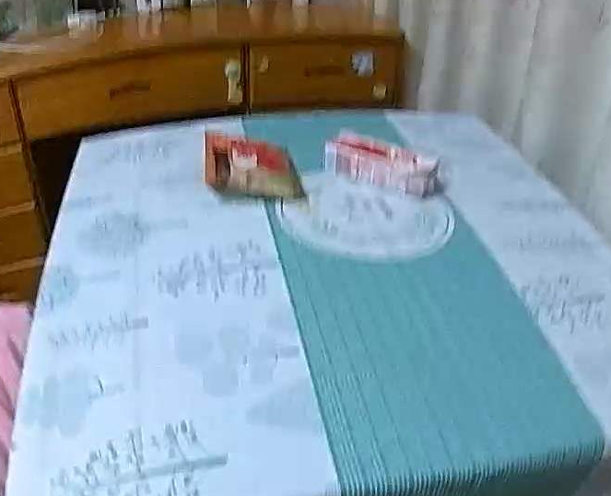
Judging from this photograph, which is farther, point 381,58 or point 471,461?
point 381,58

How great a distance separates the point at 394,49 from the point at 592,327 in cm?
86.9

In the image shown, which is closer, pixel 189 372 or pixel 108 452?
pixel 108 452

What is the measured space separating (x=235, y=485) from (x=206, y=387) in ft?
0.303

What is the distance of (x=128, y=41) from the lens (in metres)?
1.133

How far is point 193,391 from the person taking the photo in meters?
0.421

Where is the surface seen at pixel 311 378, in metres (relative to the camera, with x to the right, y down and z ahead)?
(0.004, 0.102, 0.437)

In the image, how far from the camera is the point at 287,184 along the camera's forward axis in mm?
661

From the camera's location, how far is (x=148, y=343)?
464 mm

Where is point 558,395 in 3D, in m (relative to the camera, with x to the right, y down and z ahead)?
(0.212, 0.114, 0.431)

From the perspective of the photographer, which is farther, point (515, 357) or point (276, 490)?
point (515, 357)

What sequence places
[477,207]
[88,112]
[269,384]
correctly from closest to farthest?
[269,384] < [477,207] < [88,112]

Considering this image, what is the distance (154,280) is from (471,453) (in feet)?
1.077

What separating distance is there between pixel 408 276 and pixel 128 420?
29.6 centimetres

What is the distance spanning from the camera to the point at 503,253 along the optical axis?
0.597 m

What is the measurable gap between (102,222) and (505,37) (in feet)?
2.280

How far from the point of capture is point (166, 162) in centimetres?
74.9

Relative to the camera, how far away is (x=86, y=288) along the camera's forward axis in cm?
52.7

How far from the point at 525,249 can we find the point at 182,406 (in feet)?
1.353

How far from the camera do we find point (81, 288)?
527mm

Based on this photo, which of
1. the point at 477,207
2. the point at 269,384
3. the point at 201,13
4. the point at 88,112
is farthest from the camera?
the point at 201,13

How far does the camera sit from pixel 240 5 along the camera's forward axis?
144.5cm

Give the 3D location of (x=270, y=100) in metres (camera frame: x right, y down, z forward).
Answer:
(-0.074, -0.324, 1.213)
